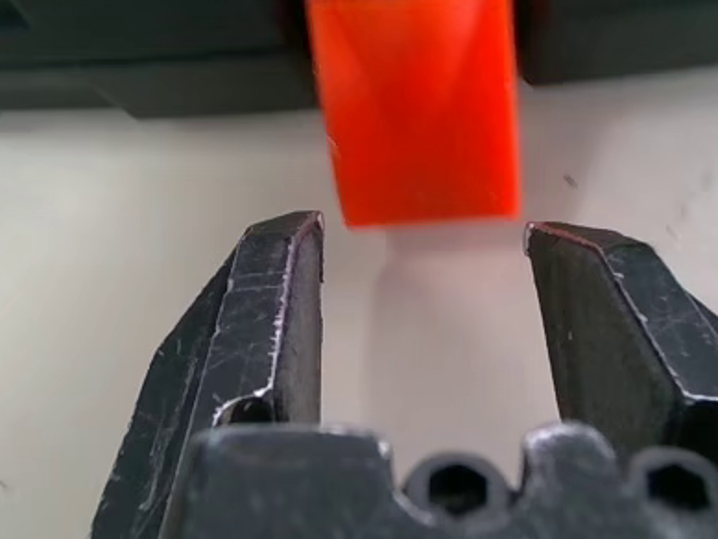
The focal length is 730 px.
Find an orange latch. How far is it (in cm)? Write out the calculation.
Position in the image: (412, 35)
Edge pixels: (320, 92), (515, 77)
Apparent size = √((515 - 320)² + (92 - 77)²) = 196 px
Real size ≈ 2.7 cm
Distance = focal length × real size / apparent size = 730 × 2.7 / 196 = 10.1 cm
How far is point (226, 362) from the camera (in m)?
0.065
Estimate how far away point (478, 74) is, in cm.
9.9
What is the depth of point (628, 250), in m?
0.079
